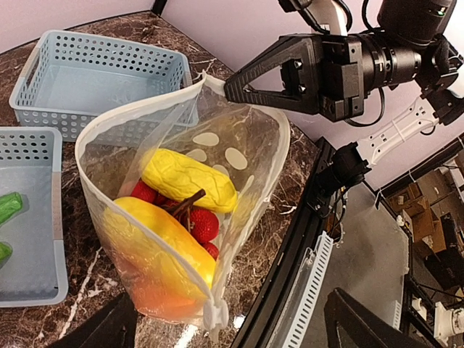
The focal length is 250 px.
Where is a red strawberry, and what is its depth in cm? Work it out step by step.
Location: (204, 221)
Edges: (204, 209), (204, 242)
Apparent span = 242 − 209 = 33 px
Physical span ≈ 3.5 cm
Depth = focal length × physical span / apparent span = 250 × 3.5 / 33 = 26.5 cm
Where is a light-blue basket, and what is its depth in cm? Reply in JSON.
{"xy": [32, 275], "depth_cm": 23.1}
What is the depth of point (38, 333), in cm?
20.0
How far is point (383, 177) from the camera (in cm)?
71.8
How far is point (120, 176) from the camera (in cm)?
20.9
